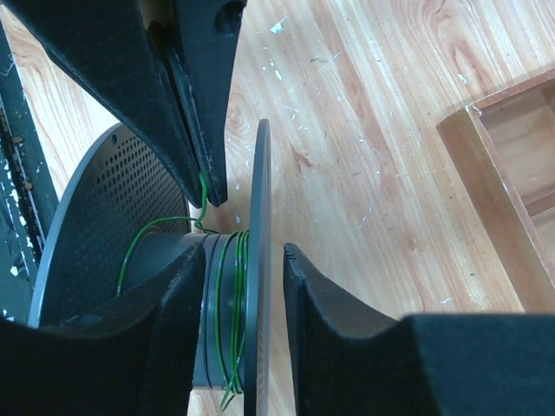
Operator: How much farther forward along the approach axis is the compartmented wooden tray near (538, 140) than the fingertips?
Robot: 15.1 cm
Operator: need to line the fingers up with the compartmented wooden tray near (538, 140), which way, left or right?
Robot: right
